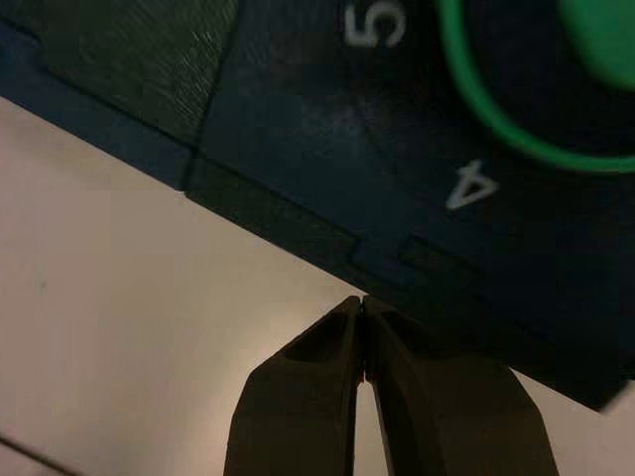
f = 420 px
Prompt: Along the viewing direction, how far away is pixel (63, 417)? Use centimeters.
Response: 27.4 cm from the camera.

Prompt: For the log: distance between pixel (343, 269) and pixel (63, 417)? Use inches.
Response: It's about 10.7 in.

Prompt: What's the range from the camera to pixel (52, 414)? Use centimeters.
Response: 27.5 cm from the camera.

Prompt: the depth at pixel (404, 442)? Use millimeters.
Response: Somewhere near 98 mm.

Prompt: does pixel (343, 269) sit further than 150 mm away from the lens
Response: No.

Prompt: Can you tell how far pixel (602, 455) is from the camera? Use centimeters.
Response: The depth is 18.6 cm.

